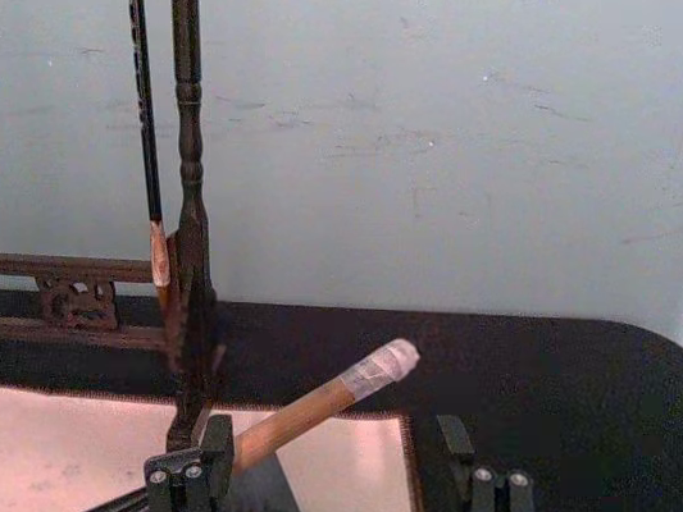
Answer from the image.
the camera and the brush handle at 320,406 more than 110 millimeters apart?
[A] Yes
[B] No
A
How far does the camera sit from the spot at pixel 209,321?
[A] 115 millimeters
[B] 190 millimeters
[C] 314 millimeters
C
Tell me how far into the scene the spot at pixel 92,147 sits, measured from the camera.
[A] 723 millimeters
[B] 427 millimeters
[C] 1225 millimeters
B
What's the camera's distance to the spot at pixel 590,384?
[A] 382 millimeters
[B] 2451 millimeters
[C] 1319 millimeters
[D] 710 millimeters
A
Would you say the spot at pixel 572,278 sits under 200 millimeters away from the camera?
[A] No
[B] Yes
A
